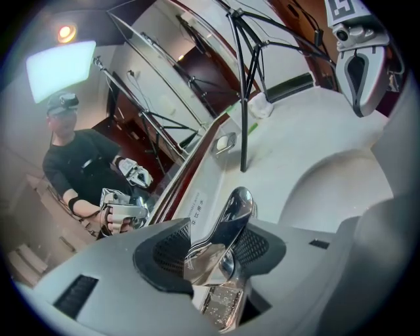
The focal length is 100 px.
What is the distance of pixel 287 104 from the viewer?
0.397 metres

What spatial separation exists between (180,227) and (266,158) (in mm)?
276

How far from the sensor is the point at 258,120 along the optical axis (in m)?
0.471

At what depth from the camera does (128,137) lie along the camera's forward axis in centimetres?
121.3

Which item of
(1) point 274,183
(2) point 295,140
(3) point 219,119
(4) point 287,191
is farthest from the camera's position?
(3) point 219,119

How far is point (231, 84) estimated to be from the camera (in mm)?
547

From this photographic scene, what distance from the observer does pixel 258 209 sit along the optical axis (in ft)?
0.597

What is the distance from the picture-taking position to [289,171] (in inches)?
7.56

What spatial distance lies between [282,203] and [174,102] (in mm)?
877

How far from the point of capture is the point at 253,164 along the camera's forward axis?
284 millimetres

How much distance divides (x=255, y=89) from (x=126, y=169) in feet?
2.774

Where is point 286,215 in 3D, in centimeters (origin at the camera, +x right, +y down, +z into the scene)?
(14.1, 8.9, 14.0)

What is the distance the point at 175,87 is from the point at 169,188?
2.539ft

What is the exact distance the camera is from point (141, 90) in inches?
25.01

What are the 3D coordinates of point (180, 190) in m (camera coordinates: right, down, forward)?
(-0.058, 0.051, 0.198)

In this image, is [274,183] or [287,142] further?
[287,142]

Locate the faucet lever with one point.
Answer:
[232, 213]

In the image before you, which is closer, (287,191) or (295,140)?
(287,191)
